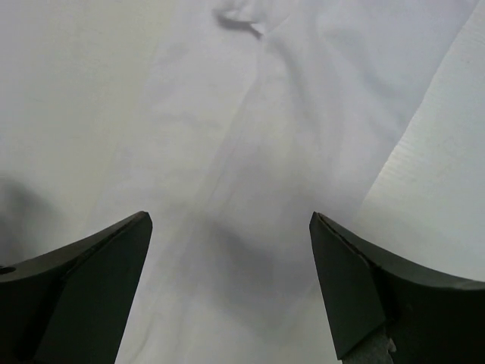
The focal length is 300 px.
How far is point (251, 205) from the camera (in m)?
0.246
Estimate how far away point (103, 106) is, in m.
0.267
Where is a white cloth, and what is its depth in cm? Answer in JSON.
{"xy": [326, 80], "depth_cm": 22.2}
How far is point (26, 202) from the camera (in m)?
0.298
